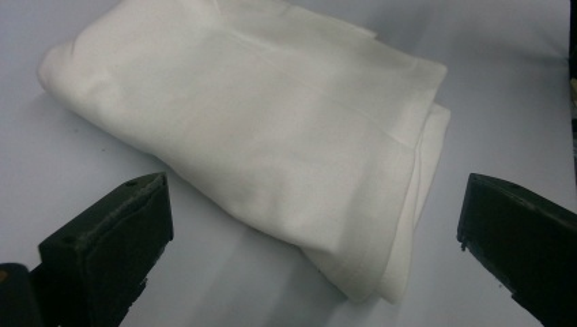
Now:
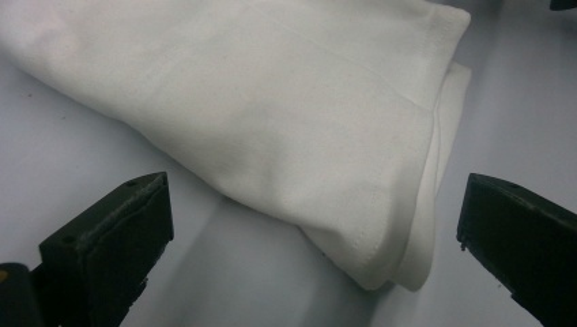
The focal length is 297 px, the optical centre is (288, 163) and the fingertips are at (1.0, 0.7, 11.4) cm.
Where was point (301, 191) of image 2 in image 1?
[301, 218]
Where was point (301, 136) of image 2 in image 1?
[302, 172]
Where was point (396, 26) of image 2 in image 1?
[386, 76]
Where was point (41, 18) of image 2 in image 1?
[93, 72]
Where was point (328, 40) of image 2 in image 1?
[328, 87]
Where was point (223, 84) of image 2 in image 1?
[238, 127]
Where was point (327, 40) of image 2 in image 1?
[326, 87]
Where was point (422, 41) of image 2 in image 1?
[407, 88]
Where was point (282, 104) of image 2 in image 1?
[287, 144]
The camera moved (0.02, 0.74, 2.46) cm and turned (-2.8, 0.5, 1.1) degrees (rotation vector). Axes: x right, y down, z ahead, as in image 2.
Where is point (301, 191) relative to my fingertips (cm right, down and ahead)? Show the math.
Match in image 1: (301, 218)
Lens distortion: small
With the camera's turn undone = (301, 218) rotated by (2.8, -0.5, -1.1) degrees = (299, 203)
Parallax in y = 203 - 191 = 12 px
Pixels from centre = 203 - 163 = 40 px
Depth = (focal length * move down - pixels from centre * move ahead) / parallax = (297 * 0.74 - 40 * 2.46) / 12 = (219.78 - 98.4) / 12 = 121.38 / 12 = 10.1 cm
Right of the camera = (x - centre x) * depth / focal length = (301 - 288) * 10.1 / 297 = 0.4 cm
Down from the camera = (y - centre y) * depth / focal length = (191 - 163) * 10.1 / 297 = 1.0 cm
From the fingertips = (right, down, depth) - fingertips = (0.4, 1.0, 10.1) - (1.0, 0.7, 11.4) = (-0.6, 0.3, -1.3) cm
Between the fingers? yes
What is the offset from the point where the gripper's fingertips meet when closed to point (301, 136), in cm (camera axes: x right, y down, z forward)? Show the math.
Match in image 1: (302, 172)
Lens distortion: small
With the camera's turn undone = (302, 172) rotated by (2.8, -0.5, -1.1) degrees = (299, 157)
Parallax in y = 157 - 136 = 21 px
Pixels from centre = 157 - 163 = -6 px
Depth = (focal length * move down - pixels from centre * move ahead) / parallax = (297 * 0.74 - (-6) * 2.46) / 21 = (219.78 - (-14.76)) / 21 = 234.54 / 21 = 11.2 cm
Right of the camera = (x - centre x) * depth / focal length = (301 - 288) * 11.2 / 297 = 0.5 cm
Down from the camera = (y - centre y) * depth / focal length = (136 - 163) * 11.2 / 297 = -1.0 cm
From the fingertips = (right, down, depth) - fingertips = (0.5, -1.0, 11.2) - (1.0, 0.7, 11.4) = (-0.5, -1.7, -0.2) cm
Between the fingers? maybe
